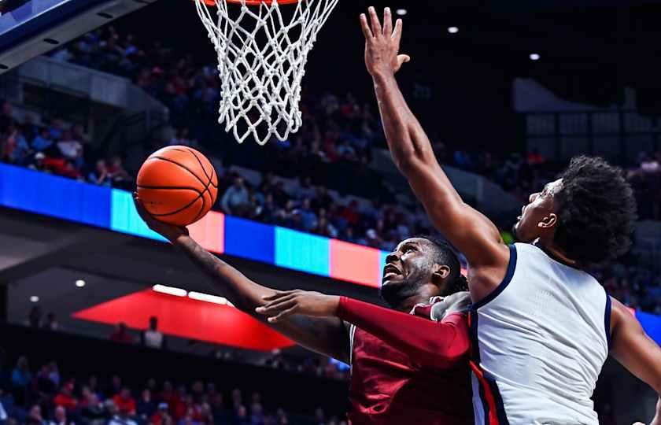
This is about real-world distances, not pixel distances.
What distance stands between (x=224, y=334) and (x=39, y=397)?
7.58m

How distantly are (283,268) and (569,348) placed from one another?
39.5ft

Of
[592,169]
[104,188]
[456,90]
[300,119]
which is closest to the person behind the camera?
[592,169]

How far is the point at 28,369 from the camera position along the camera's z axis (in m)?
13.8

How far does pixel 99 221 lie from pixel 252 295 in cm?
1023

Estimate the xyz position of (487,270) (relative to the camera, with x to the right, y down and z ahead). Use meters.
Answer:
(0.39, 0.14, 2.97)

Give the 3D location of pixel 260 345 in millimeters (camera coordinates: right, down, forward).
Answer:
(-1182, 2264, 20172)

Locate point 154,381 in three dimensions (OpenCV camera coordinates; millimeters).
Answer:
(-2200, 2111, 14867)

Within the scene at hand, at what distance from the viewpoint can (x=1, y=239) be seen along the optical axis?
48.6 ft

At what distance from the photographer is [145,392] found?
538 inches

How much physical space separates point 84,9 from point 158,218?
1599 mm

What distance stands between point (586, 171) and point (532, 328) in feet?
1.40

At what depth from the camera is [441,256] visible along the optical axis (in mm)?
3746

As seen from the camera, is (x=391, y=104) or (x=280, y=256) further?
(x=280, y=256)

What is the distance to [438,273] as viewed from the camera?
12.2 feet

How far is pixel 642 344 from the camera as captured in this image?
314cm

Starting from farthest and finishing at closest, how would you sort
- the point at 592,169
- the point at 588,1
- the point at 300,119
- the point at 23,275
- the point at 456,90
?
the point at 456,90, the point at 588,1, the point at 23,275, the point at 300,119, the point at 592,169

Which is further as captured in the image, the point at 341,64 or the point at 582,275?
the point at 341,64

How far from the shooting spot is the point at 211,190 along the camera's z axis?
3914 millimetres

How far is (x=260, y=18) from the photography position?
5441 millimetres

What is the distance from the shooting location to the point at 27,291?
17625mm

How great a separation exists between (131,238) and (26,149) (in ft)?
5.42

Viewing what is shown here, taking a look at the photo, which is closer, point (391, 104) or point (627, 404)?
point (391, 104)
